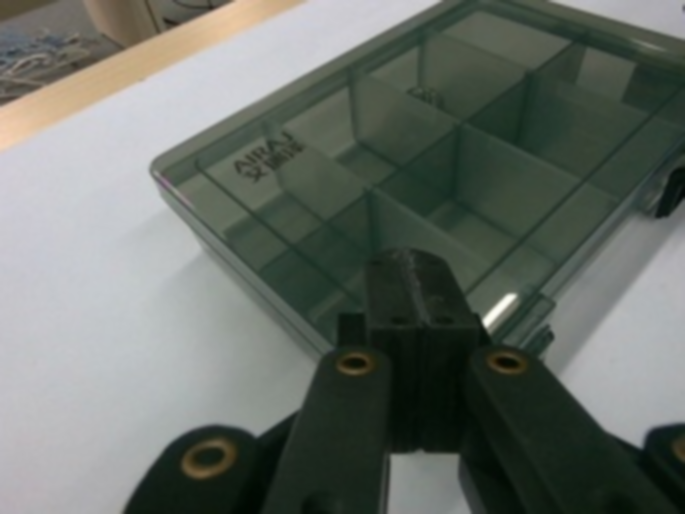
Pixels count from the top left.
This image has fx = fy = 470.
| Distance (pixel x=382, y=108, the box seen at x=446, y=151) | 0.045 m |
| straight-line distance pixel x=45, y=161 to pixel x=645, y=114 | 0.292 m |
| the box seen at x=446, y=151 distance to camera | 0.180 m |
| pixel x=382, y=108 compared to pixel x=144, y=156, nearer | pixel x=382, y=108 |
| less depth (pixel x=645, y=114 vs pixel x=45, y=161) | pixel x=645, y=114 |
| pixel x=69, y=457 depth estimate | 0.157 m |
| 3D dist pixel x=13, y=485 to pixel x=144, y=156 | 0.163 m |
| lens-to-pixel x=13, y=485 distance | 0.154 m |
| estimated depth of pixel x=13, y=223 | 0.234 m |
